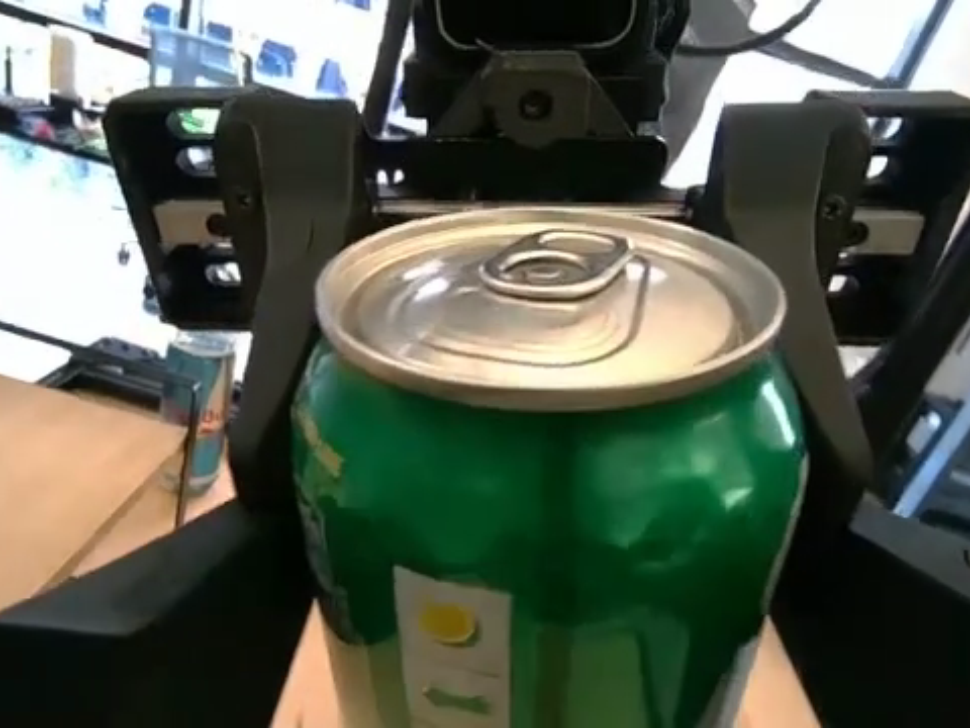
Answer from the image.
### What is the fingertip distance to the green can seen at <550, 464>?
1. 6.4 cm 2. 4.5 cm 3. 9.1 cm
2

